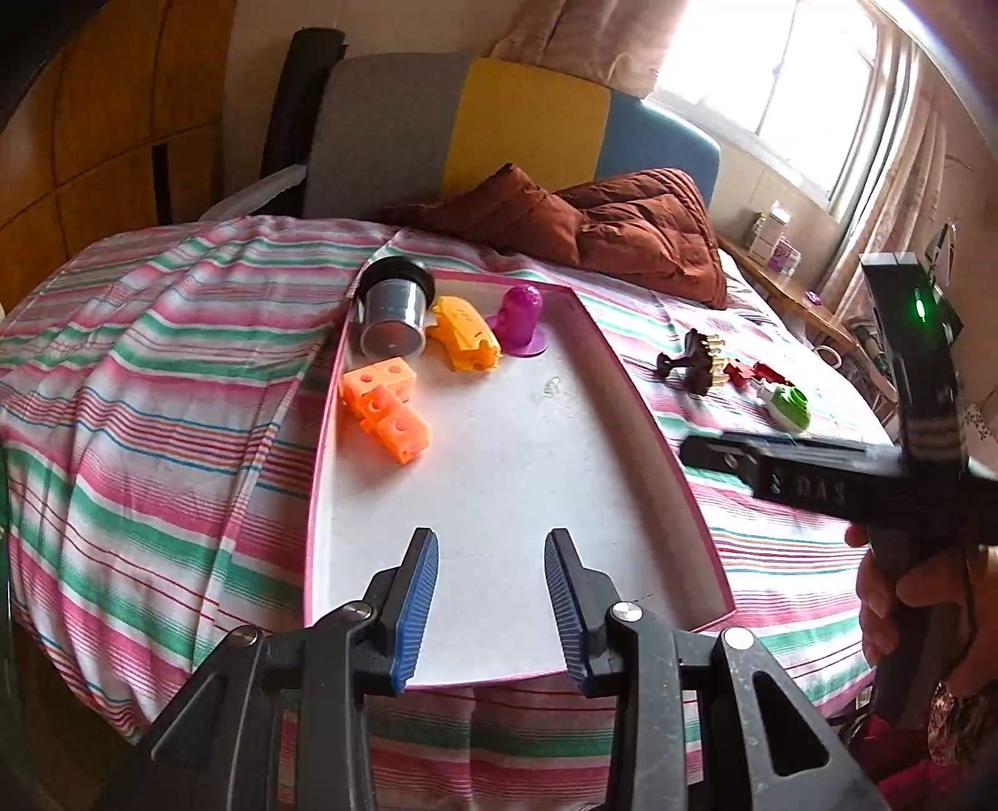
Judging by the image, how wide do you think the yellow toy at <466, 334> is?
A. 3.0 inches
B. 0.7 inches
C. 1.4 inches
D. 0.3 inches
C. 1.4 inches
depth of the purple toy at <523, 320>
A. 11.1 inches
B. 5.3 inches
A. 11.1 inches
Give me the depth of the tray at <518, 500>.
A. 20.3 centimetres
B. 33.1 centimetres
A. 20.3 centimetres
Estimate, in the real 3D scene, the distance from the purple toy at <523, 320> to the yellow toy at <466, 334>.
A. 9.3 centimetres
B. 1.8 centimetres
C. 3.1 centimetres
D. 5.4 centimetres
D. 5.4 centimetres
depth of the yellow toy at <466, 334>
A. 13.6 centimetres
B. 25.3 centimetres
B. 25.3 centimetres
